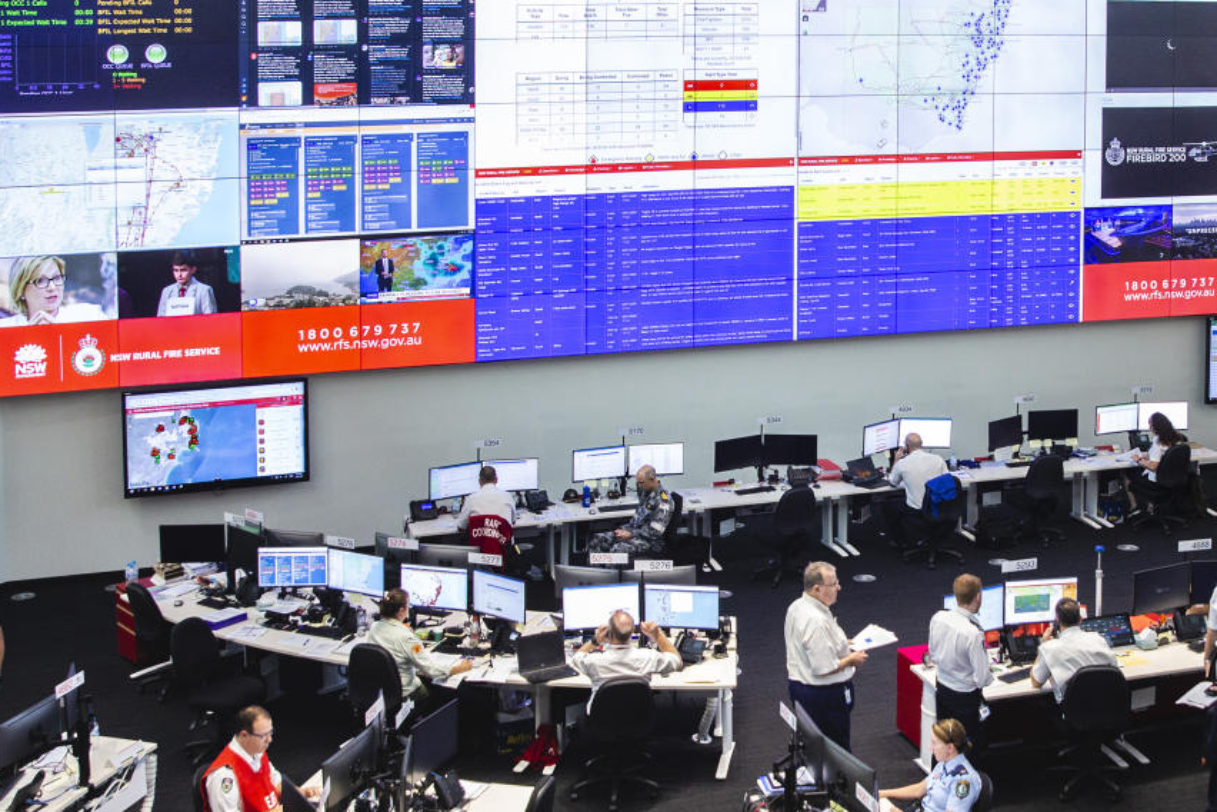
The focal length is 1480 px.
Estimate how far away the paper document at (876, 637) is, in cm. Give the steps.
Endpoints: (849, 646), (896, 635)
True size ≈ 26.5 cm
Size in the image = √((896 - 849)² + (646 - 635)²) = 48 px
Distance = focal length · true size / size in the image = 1480 · 26.5 / 48 = 817.1 cm
